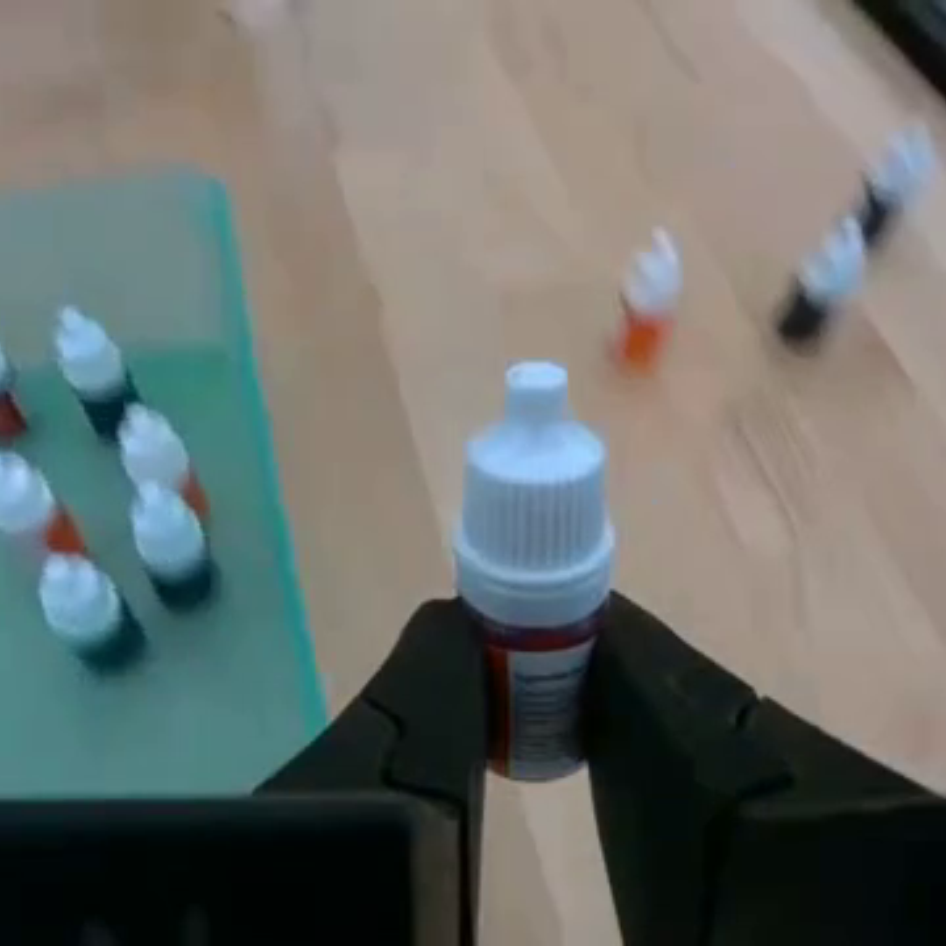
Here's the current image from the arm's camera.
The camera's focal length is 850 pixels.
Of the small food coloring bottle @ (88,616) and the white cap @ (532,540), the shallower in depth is the white cap.
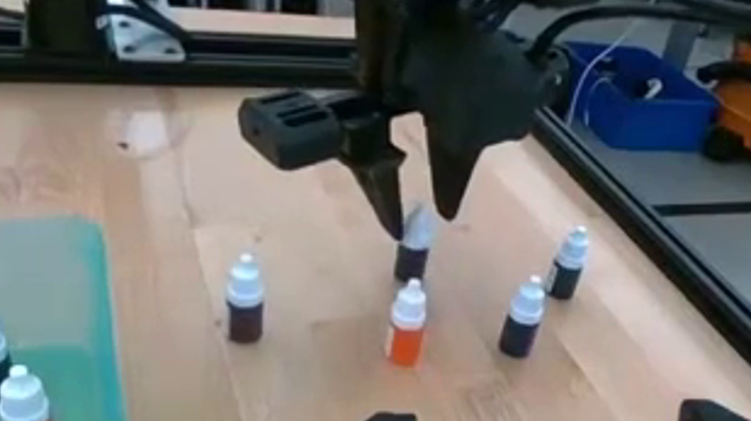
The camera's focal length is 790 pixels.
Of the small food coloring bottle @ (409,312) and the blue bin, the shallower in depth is the small food coloring bottle.
